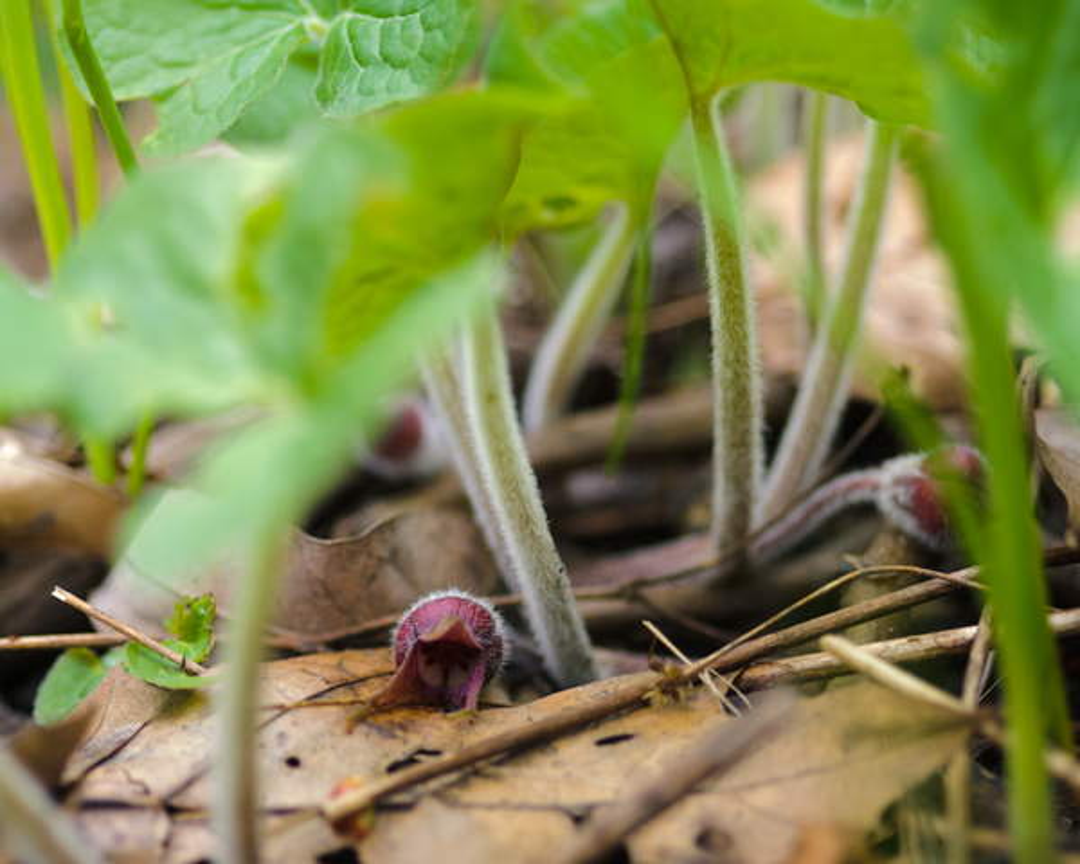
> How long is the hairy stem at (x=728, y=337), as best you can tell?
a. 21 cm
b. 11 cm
b
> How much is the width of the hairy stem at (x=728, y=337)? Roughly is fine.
1 cm
